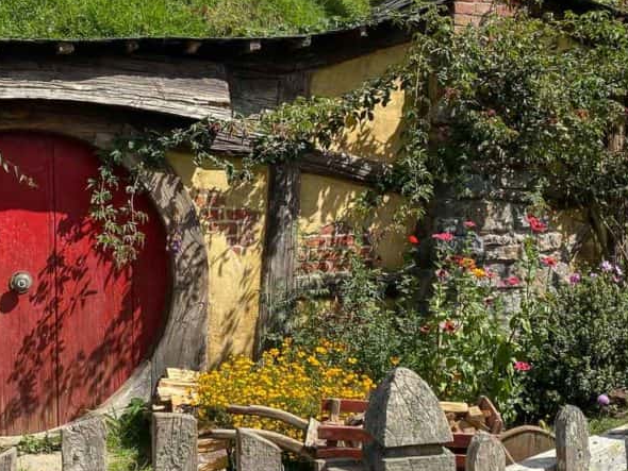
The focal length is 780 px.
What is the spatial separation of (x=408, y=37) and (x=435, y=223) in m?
1.51

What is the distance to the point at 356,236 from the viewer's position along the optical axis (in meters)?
6.25

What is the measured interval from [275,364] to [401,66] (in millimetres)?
2531

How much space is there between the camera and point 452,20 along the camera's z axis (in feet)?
20.7

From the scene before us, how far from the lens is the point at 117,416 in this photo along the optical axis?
5.51 m

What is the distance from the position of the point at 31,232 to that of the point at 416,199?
2.98 m

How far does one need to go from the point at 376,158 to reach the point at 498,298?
4.72ft

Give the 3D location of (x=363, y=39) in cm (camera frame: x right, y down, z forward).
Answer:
(39, -155, 615)

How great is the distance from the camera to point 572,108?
635cm

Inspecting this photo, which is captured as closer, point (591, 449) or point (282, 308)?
point (591, 449)

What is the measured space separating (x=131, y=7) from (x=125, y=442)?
4.35m

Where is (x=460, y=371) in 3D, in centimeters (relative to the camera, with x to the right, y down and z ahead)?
(92, 87, 521)

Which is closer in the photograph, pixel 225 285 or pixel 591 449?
pixel 591 449

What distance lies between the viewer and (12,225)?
17.2ft

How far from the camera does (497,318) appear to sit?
559 cm

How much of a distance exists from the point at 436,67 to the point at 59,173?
305cm

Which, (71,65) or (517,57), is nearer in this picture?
(71,65)

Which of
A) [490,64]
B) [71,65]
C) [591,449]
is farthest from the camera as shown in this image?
[490,64]

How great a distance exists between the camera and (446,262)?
6021 millimetres

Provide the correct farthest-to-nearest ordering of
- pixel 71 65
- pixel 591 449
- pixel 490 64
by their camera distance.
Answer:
pixel 490 64 → pixel 71 65 → pixel 591 449

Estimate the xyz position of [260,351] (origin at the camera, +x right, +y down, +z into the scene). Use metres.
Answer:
(-0.42, 0.87, 5.94)

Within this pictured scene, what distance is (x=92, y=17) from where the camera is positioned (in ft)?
23.6

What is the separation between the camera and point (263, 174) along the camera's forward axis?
593cm
